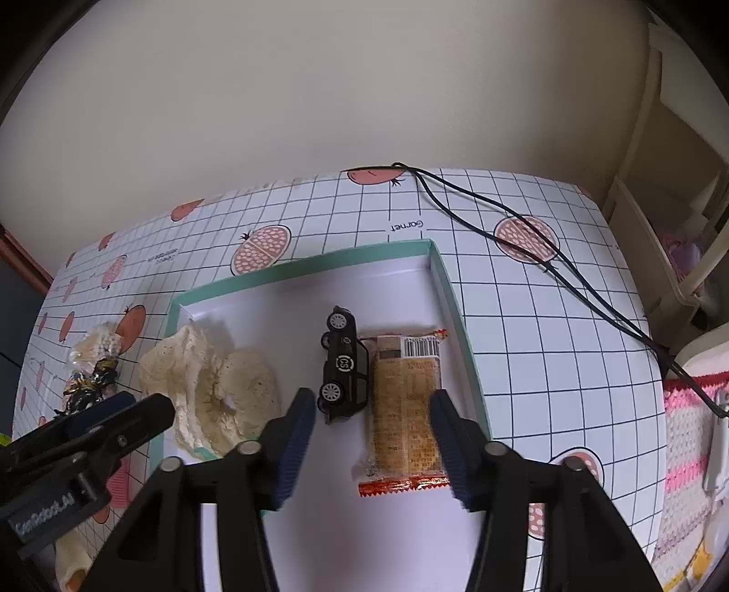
From the viewpoint of this photo, the small black toy car located at (342,364) is 14.5 cm away.
The depth of the barcode label located at (421,348) is 14.7 cm.
From where the picture was taken, the surface at (166,245) is about 27.6 cm away.
